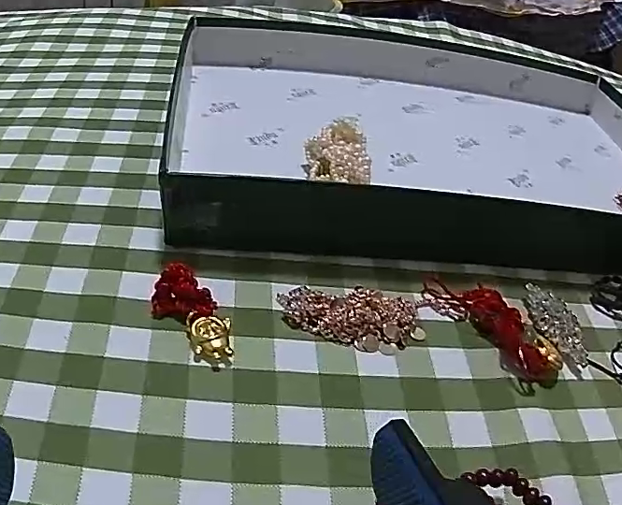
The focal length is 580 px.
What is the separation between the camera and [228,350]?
0.630 ft

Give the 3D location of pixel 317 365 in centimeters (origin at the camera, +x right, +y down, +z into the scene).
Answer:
(0.3, 3.8, 19.6)

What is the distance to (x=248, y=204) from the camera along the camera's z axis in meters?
0.22

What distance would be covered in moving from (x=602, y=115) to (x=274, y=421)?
1.287 feet

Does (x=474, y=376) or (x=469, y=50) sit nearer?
(x=474, y=376)

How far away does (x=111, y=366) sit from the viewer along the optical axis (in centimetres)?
18.0

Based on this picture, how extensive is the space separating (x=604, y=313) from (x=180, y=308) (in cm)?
19.2

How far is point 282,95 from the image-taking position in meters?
0.36

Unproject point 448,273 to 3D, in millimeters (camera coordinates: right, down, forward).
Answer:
(60, 9, 247)

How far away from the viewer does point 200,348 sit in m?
0.19

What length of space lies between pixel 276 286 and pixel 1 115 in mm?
211

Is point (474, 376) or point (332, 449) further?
point (474, 376)

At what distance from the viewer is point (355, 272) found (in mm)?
238

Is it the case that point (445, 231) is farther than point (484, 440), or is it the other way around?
point (445, 231)

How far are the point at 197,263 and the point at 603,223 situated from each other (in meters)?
0.18

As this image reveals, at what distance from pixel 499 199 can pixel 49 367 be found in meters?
0.18

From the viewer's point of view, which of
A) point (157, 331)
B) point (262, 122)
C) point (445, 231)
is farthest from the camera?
point (262, 122)

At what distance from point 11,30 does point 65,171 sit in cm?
25.0

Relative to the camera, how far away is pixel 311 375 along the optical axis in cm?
19.3

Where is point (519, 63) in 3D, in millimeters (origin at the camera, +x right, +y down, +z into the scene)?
(168, -146, 414)

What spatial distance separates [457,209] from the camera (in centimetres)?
23.1

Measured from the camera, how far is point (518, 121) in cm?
39.5

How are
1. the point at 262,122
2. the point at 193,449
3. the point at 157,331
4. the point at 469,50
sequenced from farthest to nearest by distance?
the point at 469,50 > the point at 262,122 > the point at 157,331 > the point at 193,449
